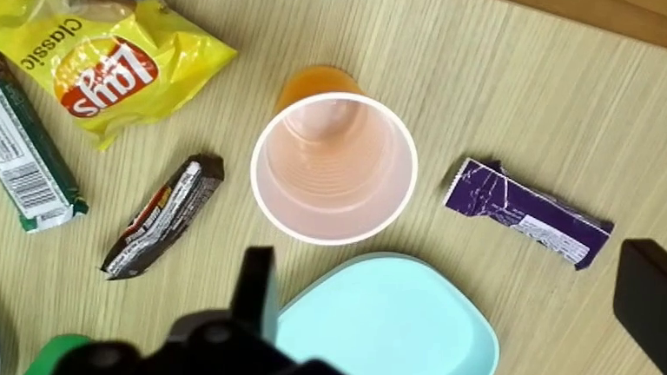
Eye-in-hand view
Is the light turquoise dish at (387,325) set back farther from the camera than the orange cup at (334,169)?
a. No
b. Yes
b
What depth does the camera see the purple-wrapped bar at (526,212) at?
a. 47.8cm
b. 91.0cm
a
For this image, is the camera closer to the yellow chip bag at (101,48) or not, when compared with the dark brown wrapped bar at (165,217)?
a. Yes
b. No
a
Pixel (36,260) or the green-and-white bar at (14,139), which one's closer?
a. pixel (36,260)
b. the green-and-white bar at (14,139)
b
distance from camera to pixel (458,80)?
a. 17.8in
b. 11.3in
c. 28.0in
a
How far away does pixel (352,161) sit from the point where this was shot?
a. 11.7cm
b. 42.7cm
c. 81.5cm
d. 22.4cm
b
